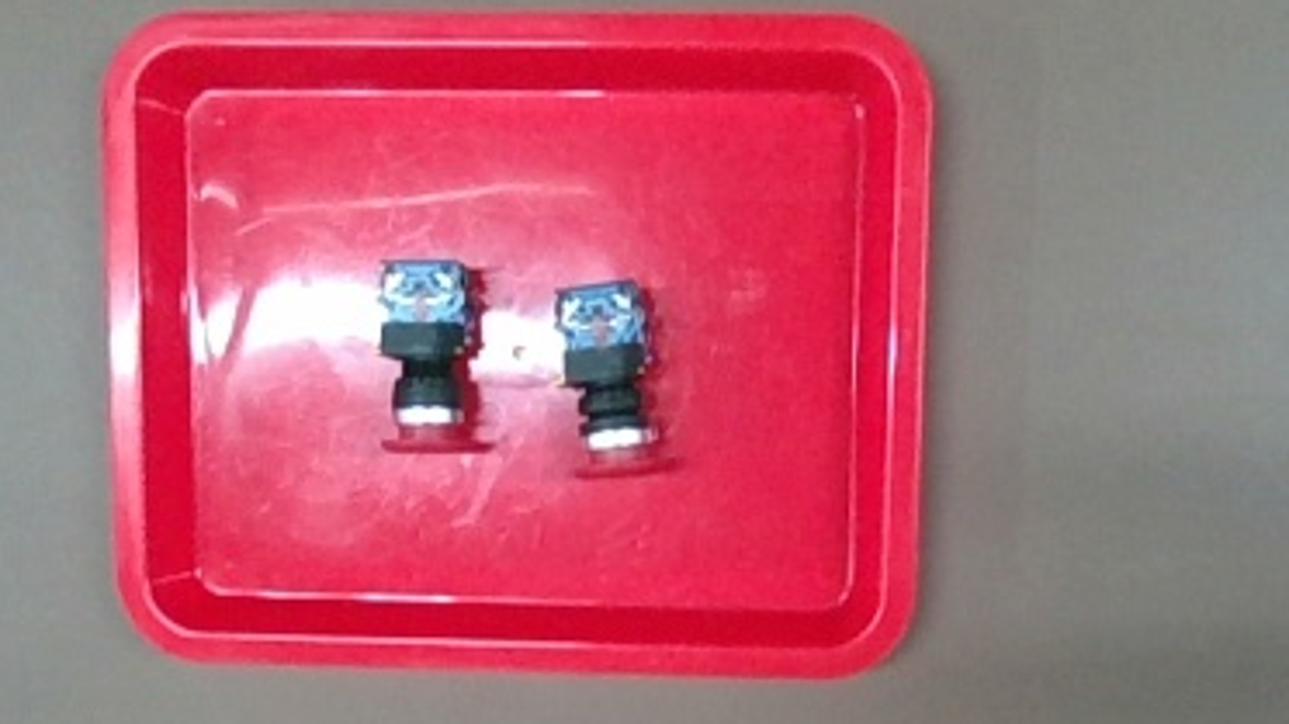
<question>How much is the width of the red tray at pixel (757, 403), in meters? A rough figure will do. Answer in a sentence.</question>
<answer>The real-world width of the red tray at pixel (757, 403) is close to 0.33 m.</answer>
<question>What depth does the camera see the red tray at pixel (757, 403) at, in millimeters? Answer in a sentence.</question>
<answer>The camera sees the red tray at pixel (757, 403) at a depth of 570 mm.</answer>
